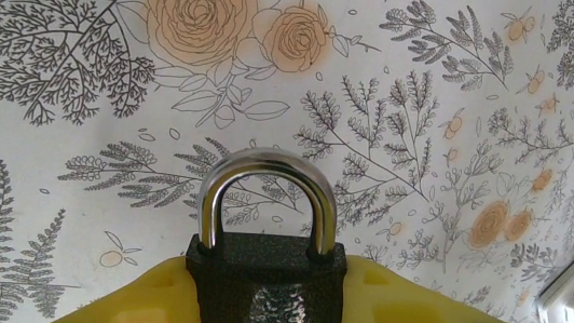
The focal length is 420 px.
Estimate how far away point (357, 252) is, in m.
0.24
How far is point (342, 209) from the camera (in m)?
0.22
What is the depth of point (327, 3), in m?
0.17
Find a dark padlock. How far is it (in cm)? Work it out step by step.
Location: (270, 291)
Opposite edges: (187, 258), (345, 258)
Span in pixels = 345 − 187 = 158 px
True span ≈ 3.2 cm
Distance from the camera = focal length × true span / span in pixels = 420 × 3.2 / 158 = 8.5 cm
